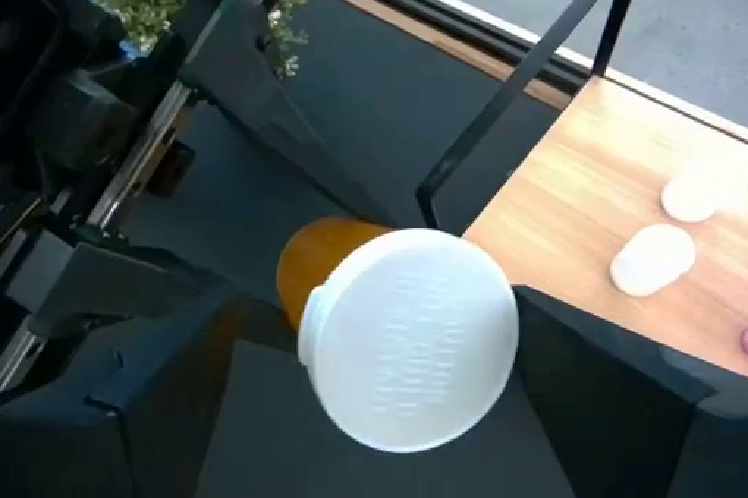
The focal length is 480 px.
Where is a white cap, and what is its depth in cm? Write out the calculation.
Location: (411, 336)
Opposite edges: (331, 420), (492, 259)
Apparent size = √((492 − 331)² + (420 − 259)²) = 228 px
Real size ≈ 4.3 cm
Distance from the camera = focal length × real size / apparent size = 480 × 4.3 / 228 = 9.1 cm
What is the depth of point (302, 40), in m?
0.539
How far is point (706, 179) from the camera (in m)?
0.334
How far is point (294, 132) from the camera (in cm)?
13.8
